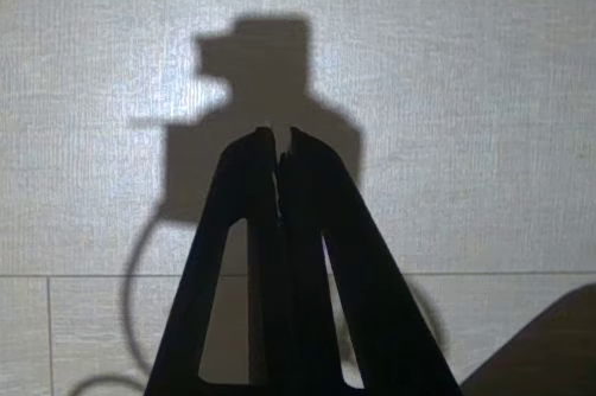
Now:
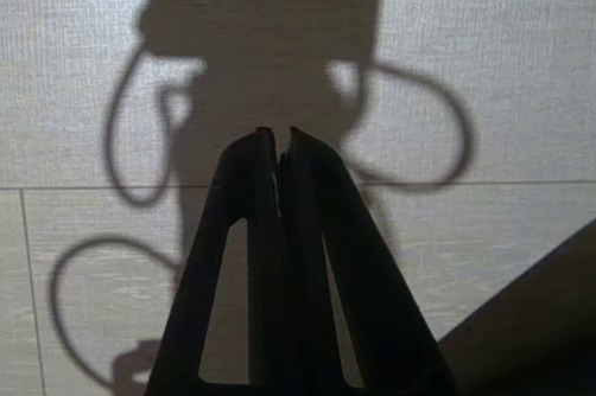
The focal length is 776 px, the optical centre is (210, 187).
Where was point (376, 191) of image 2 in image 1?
hidden
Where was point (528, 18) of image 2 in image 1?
[475, 132]
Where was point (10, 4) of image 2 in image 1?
[49, 117]
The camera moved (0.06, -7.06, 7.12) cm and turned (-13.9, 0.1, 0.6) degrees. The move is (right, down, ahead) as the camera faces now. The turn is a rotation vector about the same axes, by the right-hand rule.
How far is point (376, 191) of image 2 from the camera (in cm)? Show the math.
Match in image 1: hidden, so can't triangulate
Depth: about 47.1 cm
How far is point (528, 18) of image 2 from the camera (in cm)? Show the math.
Match in image 1: (475, 132)
Lens distortion: small
Corrected for the turn = (475, 132) rotated by (13.9, -0.1, -0.6) degrees = (485, -67)
Disparity in y = -67 - 18 = -85 px
Pixels from centre = -67 - 187 = -254 px
Depth = (focal length * move down - pixels from centre * move ahead) / disparity = (776 * (-7.06) - (-254) * 7.12) / (-85) = (-5478.56 - (-1808.48)) / (-85) = -3670.08 / (-85) = 43.2 cm
